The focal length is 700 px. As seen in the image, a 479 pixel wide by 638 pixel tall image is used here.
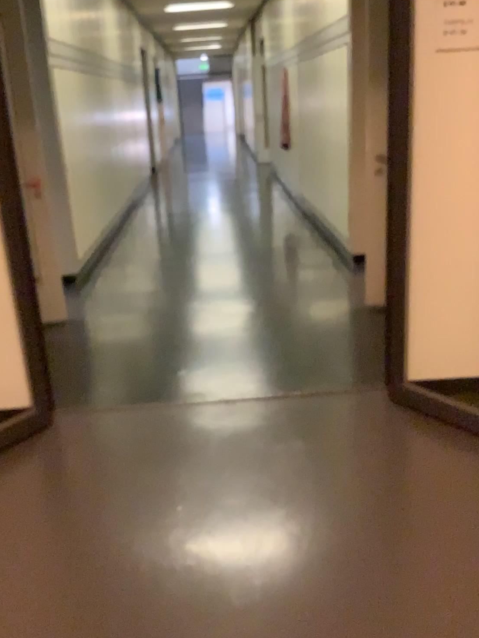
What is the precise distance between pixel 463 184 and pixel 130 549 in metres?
2.08

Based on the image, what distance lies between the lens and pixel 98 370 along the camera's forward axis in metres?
4.00

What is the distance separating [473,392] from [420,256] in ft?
2.30

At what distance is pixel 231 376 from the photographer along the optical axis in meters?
3.83

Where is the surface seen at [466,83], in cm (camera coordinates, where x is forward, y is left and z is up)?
(302, -96, 100)

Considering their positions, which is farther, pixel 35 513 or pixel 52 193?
pixel 52 193

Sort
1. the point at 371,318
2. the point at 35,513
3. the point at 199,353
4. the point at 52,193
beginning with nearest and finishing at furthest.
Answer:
the point at 35,513 → the point at 199,353 → the point at 371,318 → the point at 52,193

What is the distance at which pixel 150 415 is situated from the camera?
3431 millimetres

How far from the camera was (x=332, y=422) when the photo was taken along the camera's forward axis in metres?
3.26

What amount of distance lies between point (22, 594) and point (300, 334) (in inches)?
99.8

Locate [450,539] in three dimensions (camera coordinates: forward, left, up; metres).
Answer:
(2.36, -0.70, -0.74)

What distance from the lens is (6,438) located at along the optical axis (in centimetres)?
317

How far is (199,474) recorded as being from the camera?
287cm

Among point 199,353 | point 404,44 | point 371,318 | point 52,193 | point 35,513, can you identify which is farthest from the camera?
point 52,193

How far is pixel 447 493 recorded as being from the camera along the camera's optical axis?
2622mm

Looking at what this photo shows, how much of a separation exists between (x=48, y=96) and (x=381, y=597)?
13.4ft

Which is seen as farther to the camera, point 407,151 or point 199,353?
point 199,353

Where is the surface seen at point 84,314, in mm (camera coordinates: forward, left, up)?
(4960, 1096, 31)

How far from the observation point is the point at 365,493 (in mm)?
2657

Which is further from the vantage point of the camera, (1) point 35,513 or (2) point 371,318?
(2) point 371,318

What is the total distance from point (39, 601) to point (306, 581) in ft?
2.73

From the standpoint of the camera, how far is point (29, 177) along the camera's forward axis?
4.63 meters

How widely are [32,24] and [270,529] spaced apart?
364 centimetres
